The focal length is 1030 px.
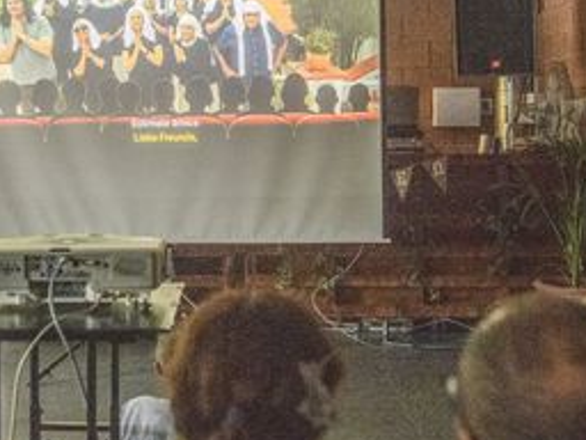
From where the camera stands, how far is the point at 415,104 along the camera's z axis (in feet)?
22.1

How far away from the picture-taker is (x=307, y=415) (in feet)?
4.21

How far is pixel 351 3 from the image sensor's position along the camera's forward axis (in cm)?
409

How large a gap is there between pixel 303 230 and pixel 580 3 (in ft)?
9.40

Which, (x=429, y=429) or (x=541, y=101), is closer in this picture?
(x=429, y=429)

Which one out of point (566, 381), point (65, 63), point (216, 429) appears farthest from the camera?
point (65, 63)

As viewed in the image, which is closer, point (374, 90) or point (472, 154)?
point (374, 90)

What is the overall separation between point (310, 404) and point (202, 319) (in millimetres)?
175

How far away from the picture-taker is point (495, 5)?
6323 millimetres

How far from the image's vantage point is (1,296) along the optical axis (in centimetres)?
261

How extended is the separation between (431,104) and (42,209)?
3.98 meters

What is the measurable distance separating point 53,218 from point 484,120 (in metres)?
4.09

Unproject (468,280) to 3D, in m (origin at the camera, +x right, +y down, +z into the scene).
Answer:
(1.00, 0.34, 6.22)

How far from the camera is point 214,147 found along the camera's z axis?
409 centimetres

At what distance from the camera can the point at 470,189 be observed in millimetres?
6084

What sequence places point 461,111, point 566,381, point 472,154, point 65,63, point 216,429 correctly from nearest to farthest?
point 566,381 → point 216,429 → point 65,63 → point 472,154 → point 461,111

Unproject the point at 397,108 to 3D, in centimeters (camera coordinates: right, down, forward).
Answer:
(66, -72, 669)

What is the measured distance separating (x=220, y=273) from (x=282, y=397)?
5.11m

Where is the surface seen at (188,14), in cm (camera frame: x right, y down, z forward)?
(-40, -80, 394)

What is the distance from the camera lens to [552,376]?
0.92 metres

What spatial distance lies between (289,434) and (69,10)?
9.60ft

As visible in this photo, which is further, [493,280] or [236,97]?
[493,280]

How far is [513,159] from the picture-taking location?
598 cm
